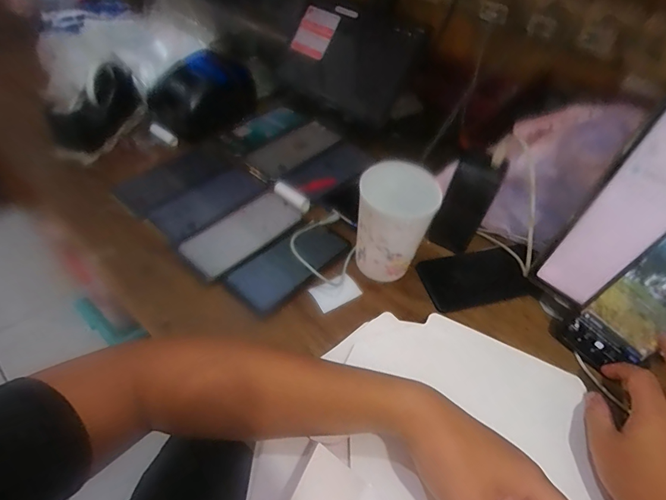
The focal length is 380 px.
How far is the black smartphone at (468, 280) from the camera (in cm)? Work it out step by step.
Opposite edges: (425, 289), (520, 270)
Physical span parallel to the image plane: about 12.6 cm
Span in the image = sqrt((520 - 425)^2 + (289 - 270)^2) = 97 px
Distance from the camera = focal length * physical span / span in the image = 380 * 12.6 / 97 = 49.4 cm
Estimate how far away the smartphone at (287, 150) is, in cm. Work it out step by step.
Opposite edges: (257, 169), (329, 129)
Physical span parallel to the image plane: about 13.8 cm
Span in the image = sqrt((329 - 257)^2 + (169 - 129)^2) = 82 px
Distance from the camera = focal length * physical span / span in the image = 380 * 13.8 / 82 = 64.0 cm
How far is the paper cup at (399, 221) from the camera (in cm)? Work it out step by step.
Opposite edges: (397, 160), (397, 280)
Physical span parallel to the image plane: about 14.1 cm
Span in the image = 280 - 160 = 120 px
Distance from the camera = focal length * physical span / span in the image = 380 * 14.1 / 120 = 44.6 cm
